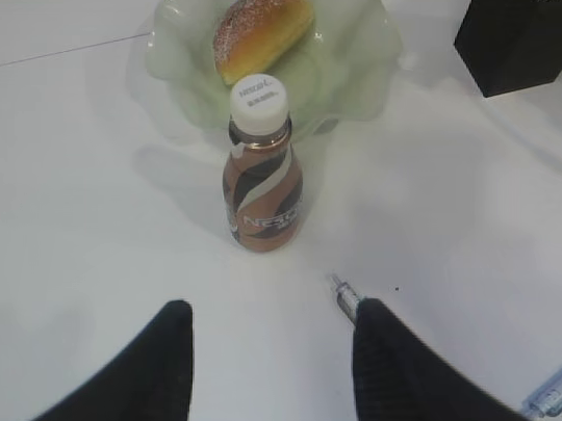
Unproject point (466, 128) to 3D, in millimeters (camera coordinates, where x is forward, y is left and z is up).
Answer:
(467, -167, 74)

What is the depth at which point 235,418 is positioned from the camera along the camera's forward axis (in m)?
0.35

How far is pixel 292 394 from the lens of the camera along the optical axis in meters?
0.36

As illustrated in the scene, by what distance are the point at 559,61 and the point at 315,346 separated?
0.33 m

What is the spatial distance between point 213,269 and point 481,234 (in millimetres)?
216

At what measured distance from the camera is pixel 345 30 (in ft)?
1.59

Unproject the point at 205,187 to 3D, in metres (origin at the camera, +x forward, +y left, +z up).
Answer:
(0.436, 0.065, 0.020)

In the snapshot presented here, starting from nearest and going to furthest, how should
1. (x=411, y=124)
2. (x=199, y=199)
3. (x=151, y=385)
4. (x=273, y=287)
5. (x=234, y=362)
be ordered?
(x=151, y=385), (x=234, y=362), (x=273, y=287), (x=199, y=199), (x=411, y=124)

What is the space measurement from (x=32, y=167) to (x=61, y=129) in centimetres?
4.4

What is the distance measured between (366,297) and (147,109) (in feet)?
0.86

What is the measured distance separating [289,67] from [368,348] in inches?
16.54

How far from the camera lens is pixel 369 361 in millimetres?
105

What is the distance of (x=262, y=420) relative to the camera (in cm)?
35.4

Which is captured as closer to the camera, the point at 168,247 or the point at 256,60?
the point at 168,247

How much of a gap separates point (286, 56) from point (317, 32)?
0.04 metres

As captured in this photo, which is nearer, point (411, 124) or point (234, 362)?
point (234, 362)

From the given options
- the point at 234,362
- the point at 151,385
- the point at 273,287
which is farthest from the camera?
the point at 273,287

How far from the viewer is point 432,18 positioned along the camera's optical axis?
528 millimetres

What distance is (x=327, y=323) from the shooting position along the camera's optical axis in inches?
15.14

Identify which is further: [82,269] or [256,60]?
[256,60]

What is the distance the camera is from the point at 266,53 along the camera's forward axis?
0.45 m

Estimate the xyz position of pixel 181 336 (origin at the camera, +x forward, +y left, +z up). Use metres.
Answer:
(0.102, 0.020, -0.025)

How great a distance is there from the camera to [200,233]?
0.42 m
